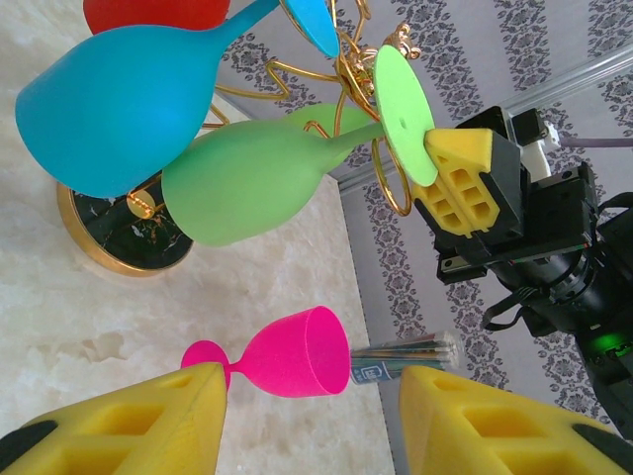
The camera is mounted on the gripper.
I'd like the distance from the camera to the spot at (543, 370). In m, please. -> About 0.712 m from the camera.
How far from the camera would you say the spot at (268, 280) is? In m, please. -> Depth: 0.609 m.
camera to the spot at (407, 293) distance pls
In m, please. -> The camera is 0.890 m from the spot at (407, 293).
